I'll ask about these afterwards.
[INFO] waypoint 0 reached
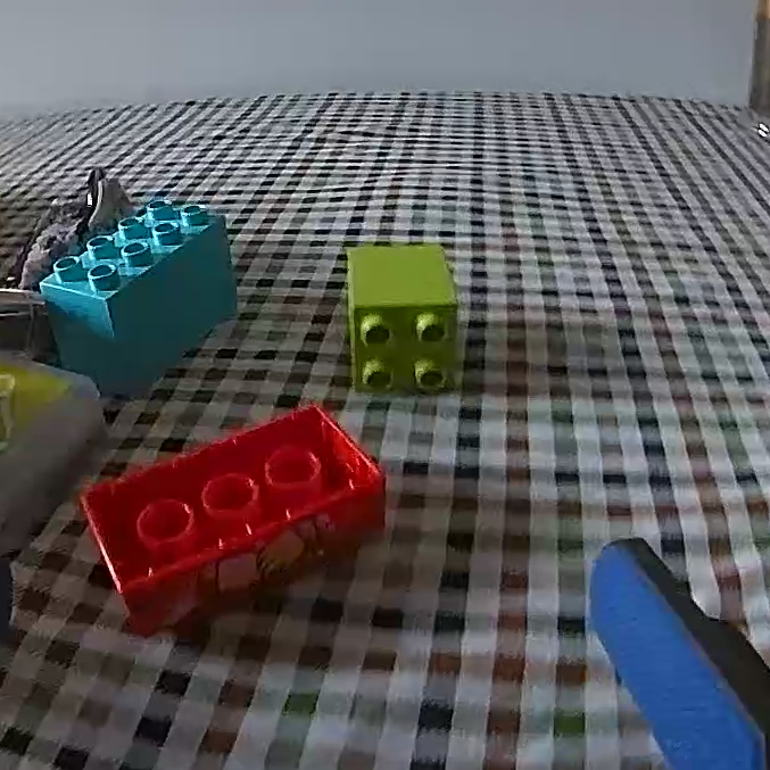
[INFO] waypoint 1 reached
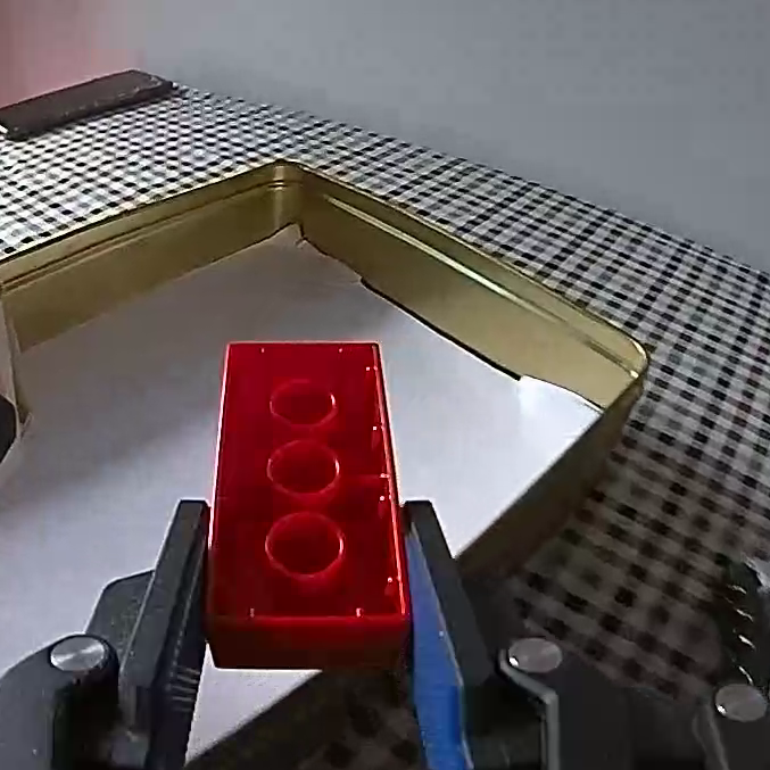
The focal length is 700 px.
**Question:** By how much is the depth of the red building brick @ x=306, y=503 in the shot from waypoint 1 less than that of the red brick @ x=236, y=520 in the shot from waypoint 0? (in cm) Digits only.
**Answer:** 2.8

